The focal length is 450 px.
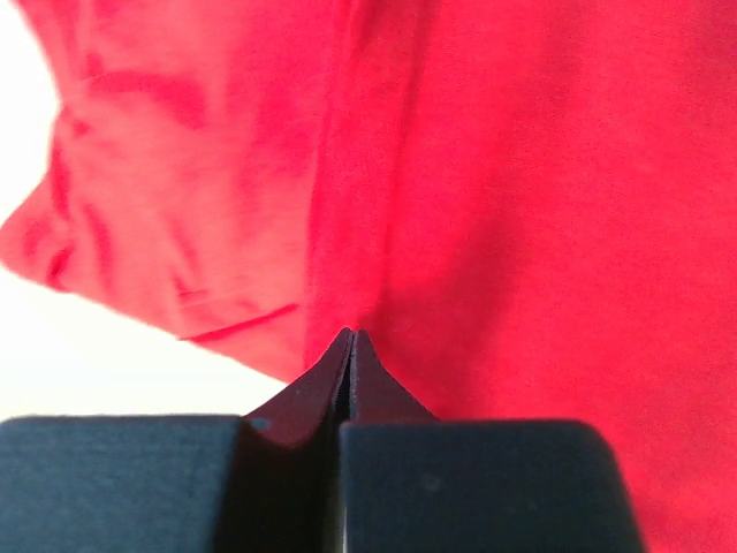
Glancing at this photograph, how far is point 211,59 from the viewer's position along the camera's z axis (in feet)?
0.59

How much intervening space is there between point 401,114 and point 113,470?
5.38 inches

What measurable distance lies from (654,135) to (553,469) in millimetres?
123

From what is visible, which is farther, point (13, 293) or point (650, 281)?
point (13, 293)

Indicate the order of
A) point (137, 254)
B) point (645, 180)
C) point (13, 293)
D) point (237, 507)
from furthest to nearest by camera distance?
point (13, 293), point (137, 254), point (645, 180), point (237, 507)

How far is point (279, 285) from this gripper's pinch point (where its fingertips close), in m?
0.05

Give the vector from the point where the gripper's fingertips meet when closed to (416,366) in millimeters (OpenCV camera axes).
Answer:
(22, 11, 9)

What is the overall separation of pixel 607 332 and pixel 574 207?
3.9 cm

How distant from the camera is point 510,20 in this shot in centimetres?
12.9

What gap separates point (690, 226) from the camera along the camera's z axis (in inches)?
4.83

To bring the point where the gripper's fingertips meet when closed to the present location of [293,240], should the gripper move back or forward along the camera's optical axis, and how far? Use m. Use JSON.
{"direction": "forward", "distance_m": 0.028}

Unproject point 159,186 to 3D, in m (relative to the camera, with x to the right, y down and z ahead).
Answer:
(-0.093, -0.042, 0.197)

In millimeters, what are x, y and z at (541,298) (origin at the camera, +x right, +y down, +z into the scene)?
(53, 5, 140)

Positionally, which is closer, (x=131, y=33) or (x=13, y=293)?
(x=131, y=33)

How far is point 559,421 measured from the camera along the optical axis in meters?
0.03

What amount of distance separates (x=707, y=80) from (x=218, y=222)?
170mm

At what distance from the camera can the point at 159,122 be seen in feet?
0.61

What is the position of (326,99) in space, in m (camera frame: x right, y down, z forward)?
(-0.016, -0.065, 0.161)

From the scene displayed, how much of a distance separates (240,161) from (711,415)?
0.589 feet

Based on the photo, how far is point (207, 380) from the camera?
0.23 m

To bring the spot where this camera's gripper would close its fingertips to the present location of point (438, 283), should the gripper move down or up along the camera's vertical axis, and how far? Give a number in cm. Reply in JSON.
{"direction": "up", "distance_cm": 1.8}

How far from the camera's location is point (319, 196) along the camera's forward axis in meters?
0.16

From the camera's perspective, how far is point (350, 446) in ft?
0.11

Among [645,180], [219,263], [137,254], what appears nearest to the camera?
[645,180]

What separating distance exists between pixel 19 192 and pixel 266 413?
0.30 meters

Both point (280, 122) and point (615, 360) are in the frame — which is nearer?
point (615, 360)

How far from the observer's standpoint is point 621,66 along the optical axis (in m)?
0.12
